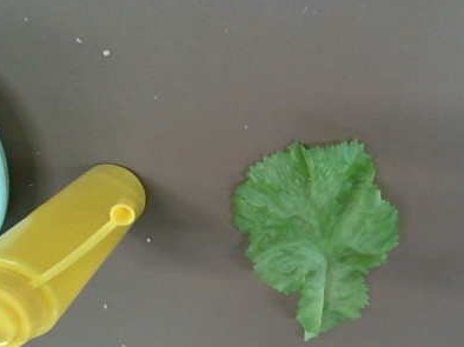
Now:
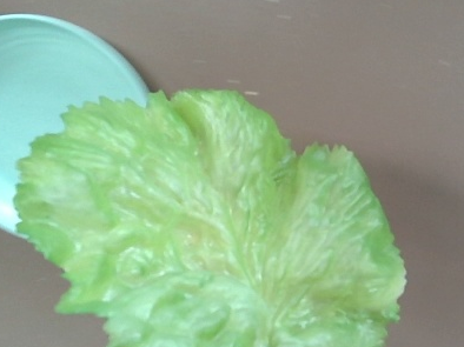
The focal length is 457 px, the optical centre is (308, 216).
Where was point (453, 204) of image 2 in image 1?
[407, 162]
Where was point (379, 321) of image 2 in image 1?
moved
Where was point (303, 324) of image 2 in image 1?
moved
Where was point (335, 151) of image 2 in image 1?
moved
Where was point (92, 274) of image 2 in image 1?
moved
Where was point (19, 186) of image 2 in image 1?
moved
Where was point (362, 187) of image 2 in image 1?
moved
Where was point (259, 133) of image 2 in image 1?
moved
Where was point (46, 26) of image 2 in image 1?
out of view
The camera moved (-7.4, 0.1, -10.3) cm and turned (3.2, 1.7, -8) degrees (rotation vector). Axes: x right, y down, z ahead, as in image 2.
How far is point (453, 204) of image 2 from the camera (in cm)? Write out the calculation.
In image 1: (407, 162)
Lens distortion: small
Without the rotation = (407, 162) rotated by (-3.2, -1.7, 8) degrees = (397, 201)
Parallax in x = 397 - 453 = -56 px
Pixels from centre = 397 - 308 = 89 px
Depth = (focal length · move right - pixels from centre · move ahead) / parallax = (457 · (-7.4) - 89 · (-10.3)) / (-56) = (-3381.8 - (-916.7)) / (-56) = -2465.1 / (-56) = 44.0 cm
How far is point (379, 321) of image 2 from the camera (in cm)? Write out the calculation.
In image 1: it moved, so can't triangulate
Depth by eye ≈ 14.2 cm
